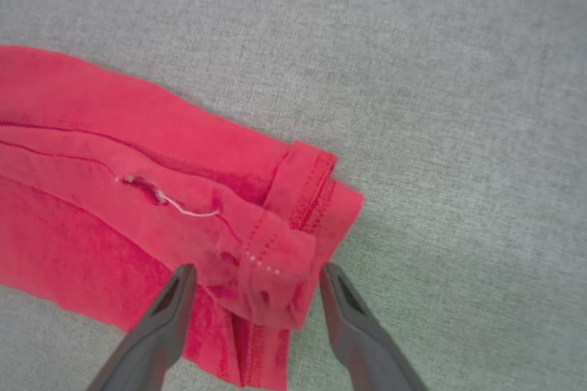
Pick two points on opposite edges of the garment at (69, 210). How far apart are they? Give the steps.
Actual span: about 12.6 cm
Endpoints: (35, 296), (123, 75)
Span in pixels = sqrt((123 - 35)^2 + (296 - 75)^2) = 238 px
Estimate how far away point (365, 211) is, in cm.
13.3
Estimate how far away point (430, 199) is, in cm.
12.9
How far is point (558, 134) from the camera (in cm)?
12.3
